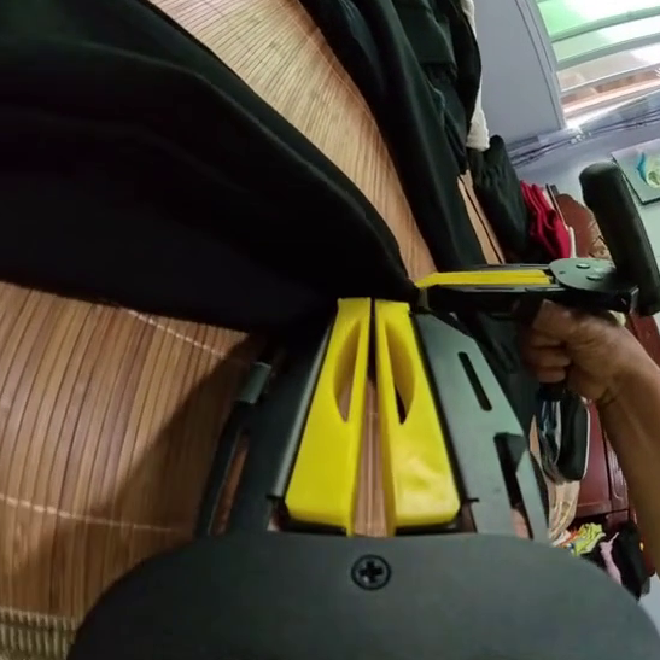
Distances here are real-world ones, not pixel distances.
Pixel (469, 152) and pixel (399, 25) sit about 80 cm from each other.
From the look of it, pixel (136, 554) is 13 cm from the camera.
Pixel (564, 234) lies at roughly 148 cm from the camera.
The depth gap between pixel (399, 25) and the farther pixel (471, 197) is 64 cm.
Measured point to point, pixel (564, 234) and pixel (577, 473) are 122 cm apart.
